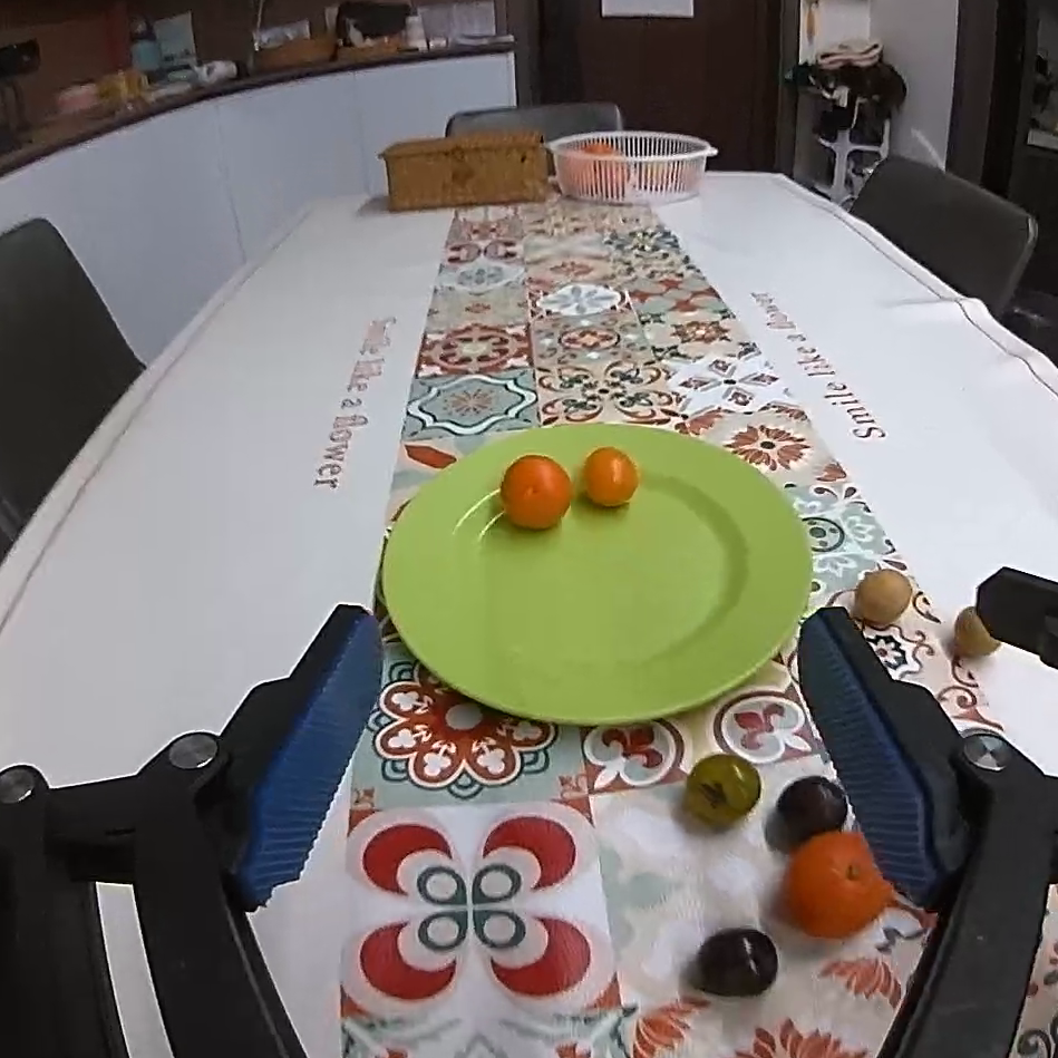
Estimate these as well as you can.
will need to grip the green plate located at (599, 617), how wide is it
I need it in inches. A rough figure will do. 9 inches
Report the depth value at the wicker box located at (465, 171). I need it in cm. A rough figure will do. 99 centimetres
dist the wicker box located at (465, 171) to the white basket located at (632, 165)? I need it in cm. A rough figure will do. 26 centimetres
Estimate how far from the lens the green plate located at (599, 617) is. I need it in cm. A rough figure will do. 33 centimetres
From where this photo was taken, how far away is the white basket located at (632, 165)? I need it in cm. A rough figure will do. 95 centimetres
